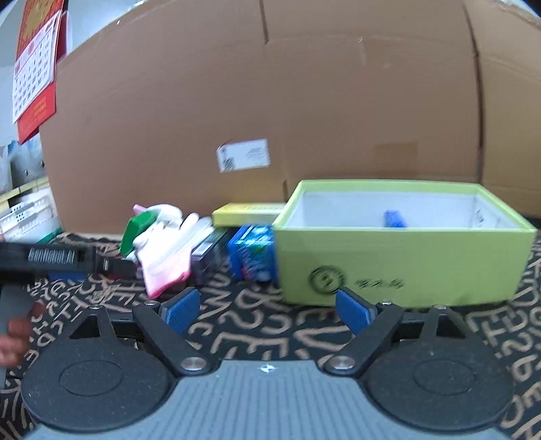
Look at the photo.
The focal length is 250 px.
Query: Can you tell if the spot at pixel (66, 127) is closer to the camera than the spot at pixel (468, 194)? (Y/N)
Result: N
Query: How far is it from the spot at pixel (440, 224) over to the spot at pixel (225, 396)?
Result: About 37.7 centimetres
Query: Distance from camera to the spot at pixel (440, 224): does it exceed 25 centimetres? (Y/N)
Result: Y
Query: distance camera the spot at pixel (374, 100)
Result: About 29.8 centimetres
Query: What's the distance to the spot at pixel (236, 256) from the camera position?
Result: About 28.6 centimetres
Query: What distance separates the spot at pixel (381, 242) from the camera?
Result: About 19.6 centimetres
